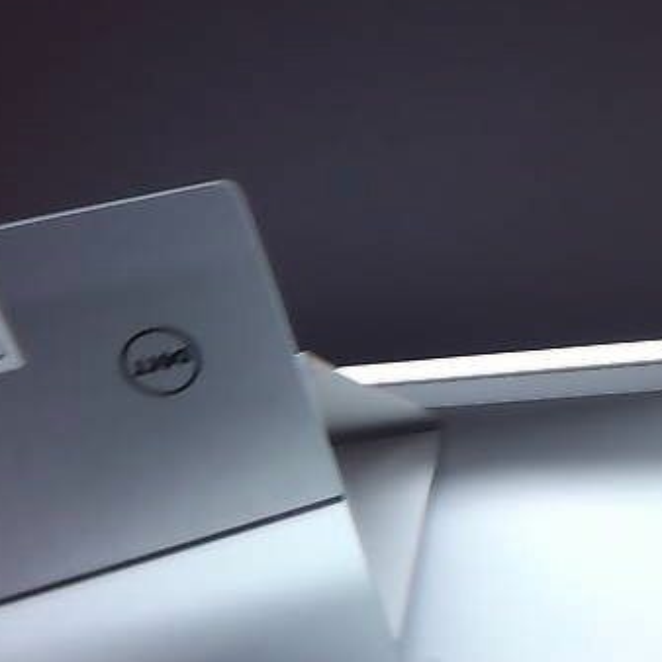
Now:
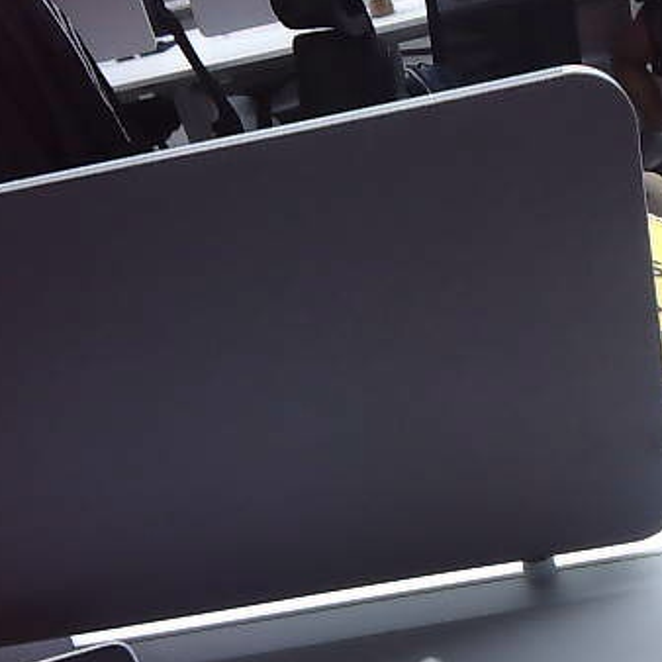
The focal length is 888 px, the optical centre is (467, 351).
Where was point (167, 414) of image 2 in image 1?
[317, 124]
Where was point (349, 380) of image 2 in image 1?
[514, 90]
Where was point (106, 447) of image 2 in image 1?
[255, 161]
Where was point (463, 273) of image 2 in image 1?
out of view
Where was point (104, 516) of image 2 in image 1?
hidden
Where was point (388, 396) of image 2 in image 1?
[557, 112]
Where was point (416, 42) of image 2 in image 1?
out of view
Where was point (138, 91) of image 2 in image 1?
out of view
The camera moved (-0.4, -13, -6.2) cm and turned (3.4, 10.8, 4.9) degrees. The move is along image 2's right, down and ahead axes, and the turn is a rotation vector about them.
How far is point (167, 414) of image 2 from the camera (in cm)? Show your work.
Same point in image 1: (317, 124)
Lens distortion: small
Corrected for the turn = (317, 124) rotated by (-3.4, -10.8, -4.9) degrees = (123, 190)
Shift in y = 190 - 414 = -224 px
Pixels from centre = 190 - 351 = -161 px
Depth = (focal length · move down - pixels from centre · move ahead) / shift = (888 · (-13) - (-161) · (-6.2)) / (-224) = (-11544 - 998.2) / (-224) = -12542.2 / (-224) = 56.0 cm
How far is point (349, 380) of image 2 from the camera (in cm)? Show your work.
Same point in image 1: (514, 90)
Lens distortion: small
Corrected for the turn = (514, 90) rotated by (-3.4, -10.8, -4.9) degrees = (326, 148)
Shift in y = 148 - 380 = -232 px
Pixels from centre = 148 - 351 = -203 px
Depth = (focal length · move down - pixels from centre · move ahead) / shift = (888 · (-13) - (-203) · (-6.2)) / (-232) = (-11544 - 1258.6) / (-232) = -12802.6 / (-232) = 55.2 cm
